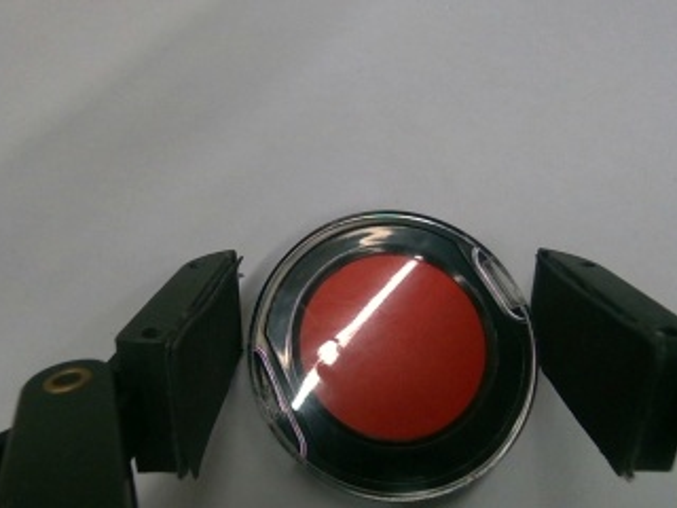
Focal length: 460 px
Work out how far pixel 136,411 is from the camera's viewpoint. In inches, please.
2.5 in
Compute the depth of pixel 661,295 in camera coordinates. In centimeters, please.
11.6 cm
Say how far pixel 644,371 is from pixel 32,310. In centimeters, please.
12.4 cm
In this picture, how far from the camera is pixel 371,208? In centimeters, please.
12.2 cm
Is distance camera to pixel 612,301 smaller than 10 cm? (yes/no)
yes
